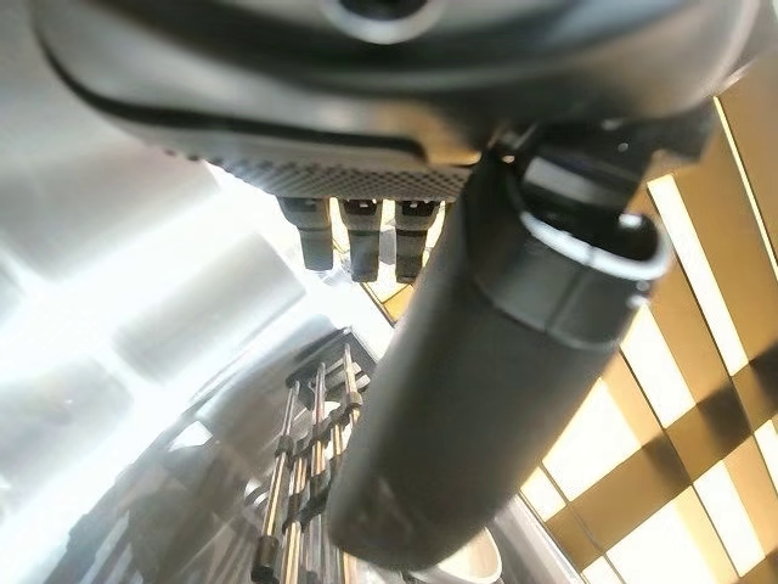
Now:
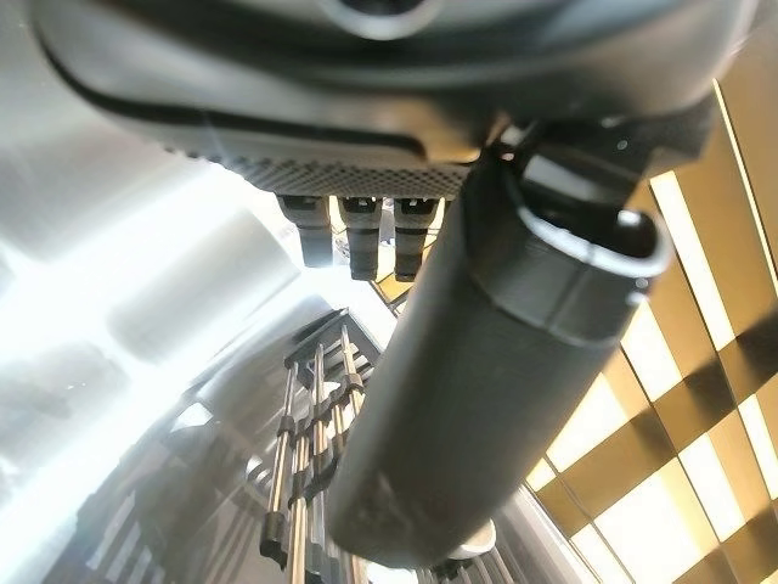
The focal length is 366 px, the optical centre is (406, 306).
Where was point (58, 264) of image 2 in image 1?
[67, 282]
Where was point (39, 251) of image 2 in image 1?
[49, 269]
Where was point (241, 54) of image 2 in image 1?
on the gripper
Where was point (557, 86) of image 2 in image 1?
on the gripper
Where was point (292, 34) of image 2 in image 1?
on the gripper
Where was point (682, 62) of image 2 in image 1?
on the gripper
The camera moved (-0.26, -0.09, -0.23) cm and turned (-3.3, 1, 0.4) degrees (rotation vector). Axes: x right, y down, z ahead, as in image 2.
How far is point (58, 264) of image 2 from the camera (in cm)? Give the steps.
Match in image 1: (67, 282)
Lens distortion: small
With the camera's turn undone = (67, 282) rotated by (3.3, -1, -0.4) degrees = (53, 263)
Shift in x = 53 - 58 = -5 px, too small to triangulate
Depth by eye ≈ 32.9 cm
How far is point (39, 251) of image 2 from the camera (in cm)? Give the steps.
Match in image 1: (49, 269)
Lens distortion: small
With the camera's turn undone = (49, 269) rotated by (3.3, -1, -0.4) degrees = (33, 249)
Shift in x = 33 - 39 = -6 px, too small to triangulate
Depth by eye ≈ 32.4 cm
